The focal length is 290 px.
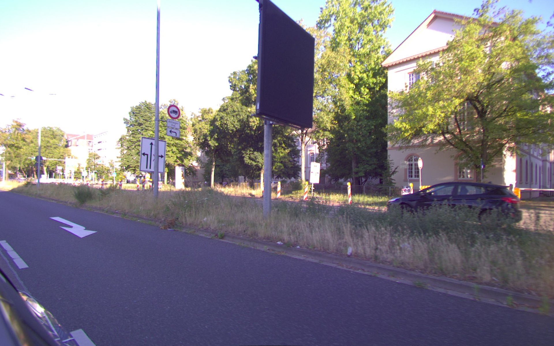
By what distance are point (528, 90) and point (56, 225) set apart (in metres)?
24.0

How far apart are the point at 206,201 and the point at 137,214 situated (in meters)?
3.26

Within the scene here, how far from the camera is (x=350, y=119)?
90.8 feet

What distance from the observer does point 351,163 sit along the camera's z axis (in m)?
36.1

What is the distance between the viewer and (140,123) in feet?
177

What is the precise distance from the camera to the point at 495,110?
18.5 m

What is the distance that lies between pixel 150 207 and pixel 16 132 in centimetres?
4547

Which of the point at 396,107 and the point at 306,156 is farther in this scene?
the point at 306,156

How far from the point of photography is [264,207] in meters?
9.64

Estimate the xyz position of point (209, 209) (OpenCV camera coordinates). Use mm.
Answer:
(-1901, 1099, 8673)

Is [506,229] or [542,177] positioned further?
[542,177]

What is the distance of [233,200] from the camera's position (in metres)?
9.41

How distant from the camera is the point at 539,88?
15772 millimetres

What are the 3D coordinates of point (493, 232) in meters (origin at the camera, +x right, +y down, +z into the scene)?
(4.23, 1.13, 5.52)

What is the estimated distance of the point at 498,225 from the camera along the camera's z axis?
5.46 metres

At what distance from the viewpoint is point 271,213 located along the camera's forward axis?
784 cm

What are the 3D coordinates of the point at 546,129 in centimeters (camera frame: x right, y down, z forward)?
(1614, -244, 1699)

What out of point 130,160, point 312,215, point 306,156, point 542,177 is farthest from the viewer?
point 306,156

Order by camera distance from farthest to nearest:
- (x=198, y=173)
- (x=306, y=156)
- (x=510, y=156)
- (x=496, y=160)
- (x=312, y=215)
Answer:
(x=198, y=173) → (x=306, y=156) → (x=510, y=156) → (x=496, y=160) → (x=312, y=215)

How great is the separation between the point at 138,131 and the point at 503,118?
5540cm

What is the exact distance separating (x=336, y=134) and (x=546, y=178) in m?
29.1

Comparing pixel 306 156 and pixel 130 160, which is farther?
pixel 306 156

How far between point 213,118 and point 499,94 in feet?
86.3
